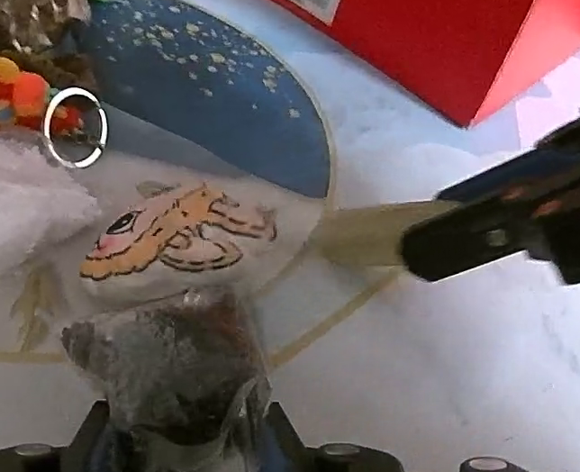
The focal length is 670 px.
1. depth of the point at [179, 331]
That's 15.4cm.
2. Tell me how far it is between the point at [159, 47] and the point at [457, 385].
It comes to 20.9cm.
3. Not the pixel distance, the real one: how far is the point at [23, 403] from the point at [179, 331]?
I'd say 6.0cm.
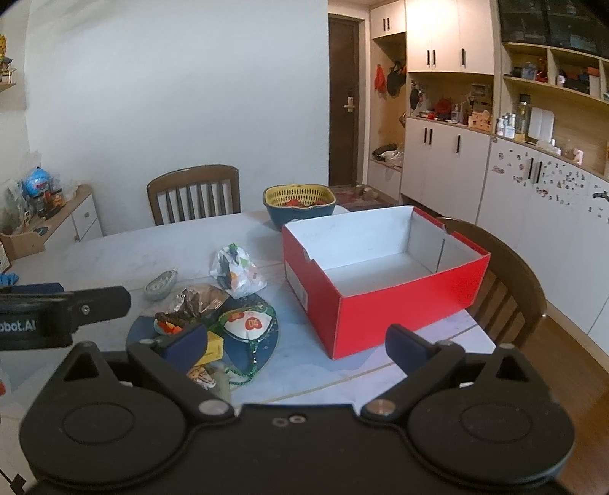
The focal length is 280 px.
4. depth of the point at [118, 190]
That's 121.3cm.
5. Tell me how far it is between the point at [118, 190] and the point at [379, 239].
It comes to 130.6cm.
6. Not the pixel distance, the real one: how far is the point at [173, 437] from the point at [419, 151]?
I'd say 277.7cm.
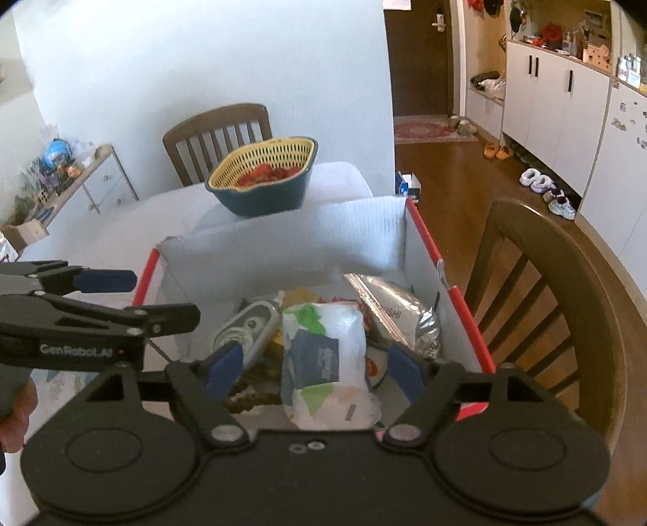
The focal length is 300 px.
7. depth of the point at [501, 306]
That's 49.6cm.
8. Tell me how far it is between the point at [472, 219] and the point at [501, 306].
It comes to 124.8cm.
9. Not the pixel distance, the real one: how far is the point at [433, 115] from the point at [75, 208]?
I'd say 305.4cm.
